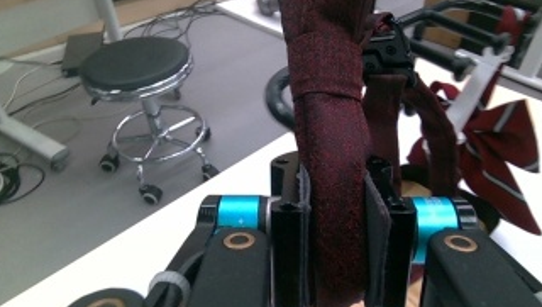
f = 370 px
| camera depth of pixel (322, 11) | 0.3 feet |
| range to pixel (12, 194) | 4.2 feet |
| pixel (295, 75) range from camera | 0.3 feet |
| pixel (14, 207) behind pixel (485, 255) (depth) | 3.9 feet |
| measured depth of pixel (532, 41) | 5.3 feet |
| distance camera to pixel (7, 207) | 4.1 feet |
